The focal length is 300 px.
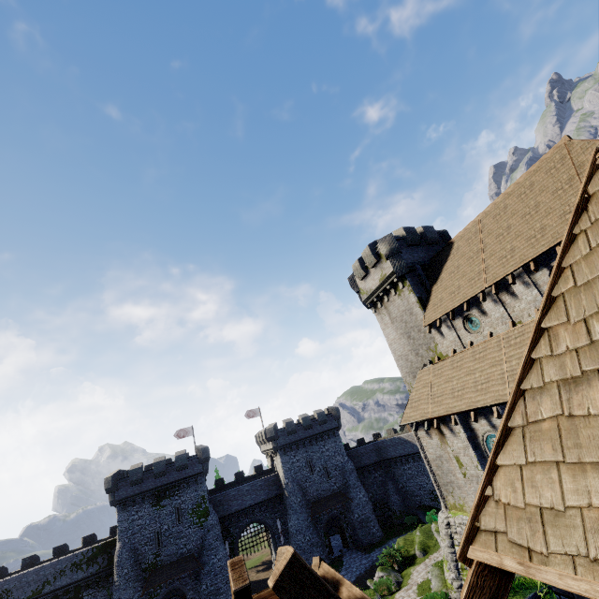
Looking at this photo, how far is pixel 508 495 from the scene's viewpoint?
2.73m

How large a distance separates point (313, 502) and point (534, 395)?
45703mm

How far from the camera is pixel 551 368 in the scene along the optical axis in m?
2.81

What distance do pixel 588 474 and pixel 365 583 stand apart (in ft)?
128

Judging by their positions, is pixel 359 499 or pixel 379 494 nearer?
pixel 359 499

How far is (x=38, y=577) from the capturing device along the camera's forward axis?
32.2 meters

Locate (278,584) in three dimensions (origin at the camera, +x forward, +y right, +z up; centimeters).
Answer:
(238, -17, -226)

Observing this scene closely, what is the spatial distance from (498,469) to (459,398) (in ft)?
55.8

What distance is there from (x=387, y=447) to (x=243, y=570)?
4976 centimetres

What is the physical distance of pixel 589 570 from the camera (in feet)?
6.72

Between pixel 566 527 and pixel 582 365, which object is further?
pixel 582 365

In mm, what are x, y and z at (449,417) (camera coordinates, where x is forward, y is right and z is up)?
(18625, 9342, -7363)

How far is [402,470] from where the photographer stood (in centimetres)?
4450

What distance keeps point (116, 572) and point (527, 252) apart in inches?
1870

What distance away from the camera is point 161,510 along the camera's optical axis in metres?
35.7

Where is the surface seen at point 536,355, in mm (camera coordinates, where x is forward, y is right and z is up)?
(2994, 2372, -557)

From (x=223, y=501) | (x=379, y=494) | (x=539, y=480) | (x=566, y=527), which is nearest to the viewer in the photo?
(x=566, y=527)

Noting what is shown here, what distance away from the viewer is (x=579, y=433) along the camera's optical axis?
94.7 inches

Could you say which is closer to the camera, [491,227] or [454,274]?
[491,227]

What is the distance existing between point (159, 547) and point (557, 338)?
1796 inches

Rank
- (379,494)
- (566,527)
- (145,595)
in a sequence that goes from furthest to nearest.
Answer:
1. (379,494)
2. (145,595)
3. (566,527)

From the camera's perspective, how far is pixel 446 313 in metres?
20.8

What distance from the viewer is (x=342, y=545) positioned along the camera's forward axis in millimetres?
41188
